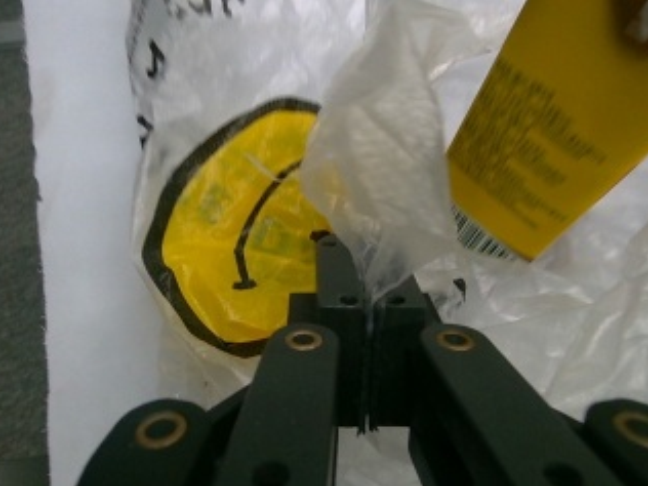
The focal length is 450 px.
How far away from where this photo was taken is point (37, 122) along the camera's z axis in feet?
0.560

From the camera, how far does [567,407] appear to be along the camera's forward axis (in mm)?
130

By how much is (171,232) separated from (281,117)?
5.9 cm

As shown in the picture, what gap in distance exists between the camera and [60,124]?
6.76 inches

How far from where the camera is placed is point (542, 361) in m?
0.138

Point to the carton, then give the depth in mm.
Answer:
[581, 111], 101 mm

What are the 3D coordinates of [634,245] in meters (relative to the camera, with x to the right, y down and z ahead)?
(0.119, 0.001, 0.173)

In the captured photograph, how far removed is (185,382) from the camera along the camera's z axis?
0.113m

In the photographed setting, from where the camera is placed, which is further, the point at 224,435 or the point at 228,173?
the point at 228,173

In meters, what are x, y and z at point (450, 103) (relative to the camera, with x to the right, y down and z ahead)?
(0.056, -0.062, 0.198)

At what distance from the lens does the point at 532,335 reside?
14.2cm

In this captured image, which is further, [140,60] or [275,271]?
[140,60]

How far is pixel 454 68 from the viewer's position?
0.684 ft

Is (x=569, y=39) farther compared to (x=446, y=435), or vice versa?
(x=569, y=39)

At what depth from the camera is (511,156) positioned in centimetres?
12.0

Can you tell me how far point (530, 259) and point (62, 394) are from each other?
0.470ft

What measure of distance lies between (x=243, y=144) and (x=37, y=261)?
0.823 m

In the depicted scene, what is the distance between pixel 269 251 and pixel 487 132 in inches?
2.66
